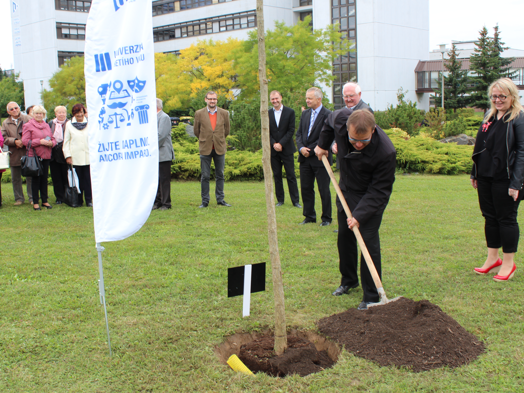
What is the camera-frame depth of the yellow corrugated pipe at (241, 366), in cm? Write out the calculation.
Edge pixels: (232, 354), (251, 375)
True size parallel to the image plane: about 20.3 cm
Size in pixels = sqrt((251 - 232)^2 + (375 - 354)^2) = 28 px
Focal length: about 470 px
Depth = focal length * true size / size in pixels = 470 * 20.3 / 28 = 340.8 cm
